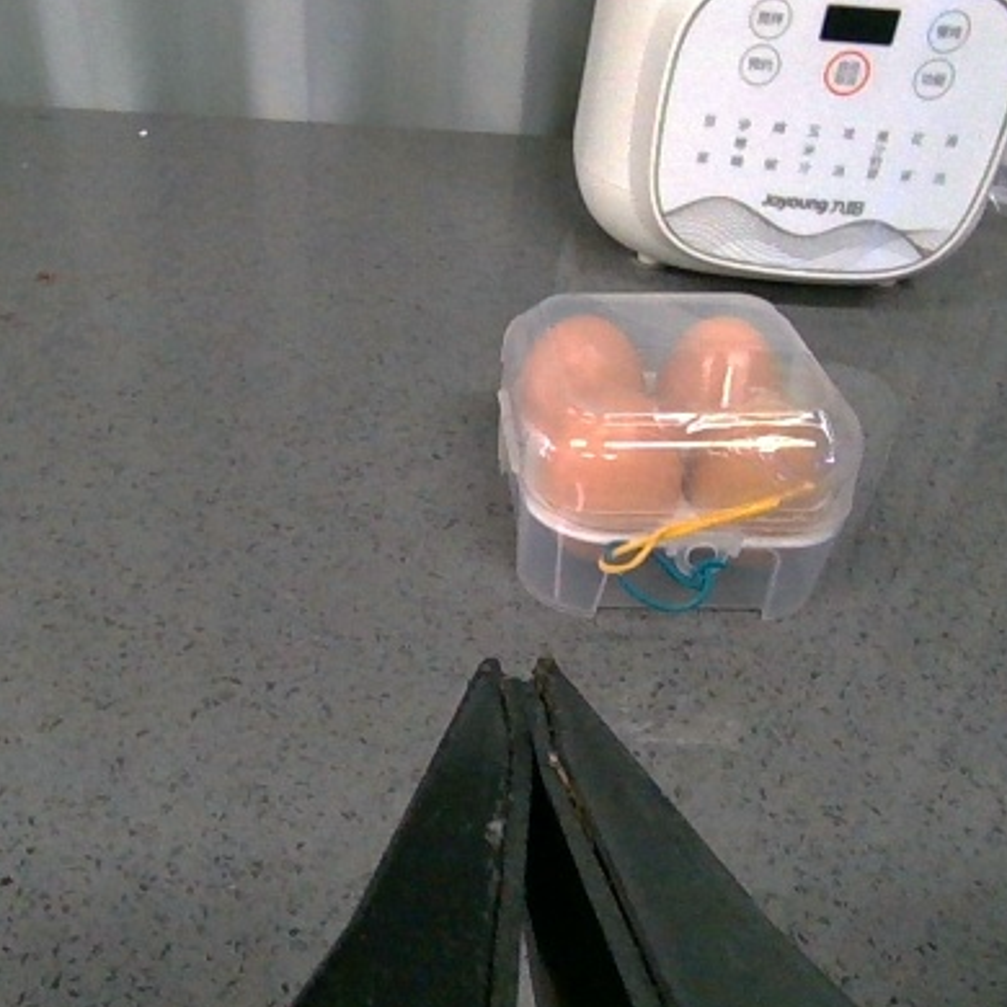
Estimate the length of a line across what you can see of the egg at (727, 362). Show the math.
Physical span ≈ 3.4 cm
Edge pixels: (667, 362), (778, 362)
Apparent span = 778 - 667 = 111 px
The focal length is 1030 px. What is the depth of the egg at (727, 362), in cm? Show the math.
Depth = focal length · physical span / apparent span = 1030 · 3.4 / 111 = 31.5 cm
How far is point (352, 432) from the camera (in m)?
0.396
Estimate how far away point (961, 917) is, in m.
0.235
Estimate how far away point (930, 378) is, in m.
0.459
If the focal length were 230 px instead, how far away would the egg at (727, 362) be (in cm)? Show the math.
Depth = focal length · physical span / apparent span = 230 · 3.4 / 111 = 7.0 cm
